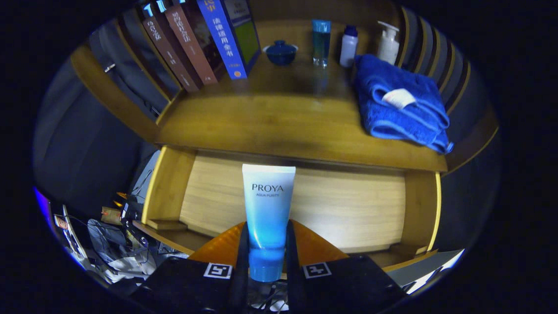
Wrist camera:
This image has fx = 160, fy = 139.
Query: Quick one: how much further out is point x=366, y=92 than the white-to-blue cosmetic tube at pixel x=267, y=203 in centimetres? Just the number.
Result: 6.1
Query: Please report the distance between the lens and the dark blue lidded bowl at pixel x=280, y=53. In centimetres, please. Just the number.
Result: 25.4
Query: If you stretched a string from the dark blue lidded bowl at pixel x=280, y=53 straight to the pulled-out wooden drawer at pixel x=344, y=208, how long would it be in centimetres? Just the number.
Result: 36.3
Query: Taking depth into account, what's the distance between point x=207, y=77 and point x=378, y=148 in centimetres? Just the number.
Result: 35.0
Query: distance from camera to point x=378, y=148 in centimetres? Just the number.
Result: 19.7
Query: Say the depth of point x=207, y=77. In centimetres, please. Just the number.
Result: 27.9
